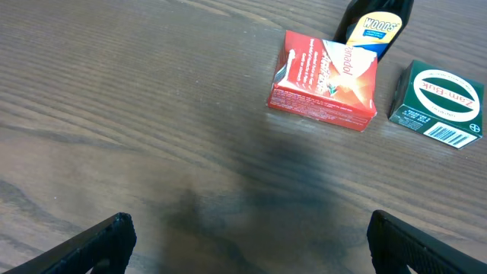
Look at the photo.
Comparing the dark bottle with the red box at pixel (323,83), the object farther away from the gripper's fingertips is the dark bottle.
In this photo, the way the dark green Zam-Buk box at pixel (438,98) must go, left or right, to reach the red box at pixel (323,83) is left.
For the dark green Zam-Buk box at pixel (438,98) versus the dark bottle in the camera frame, the vertical direction is down.
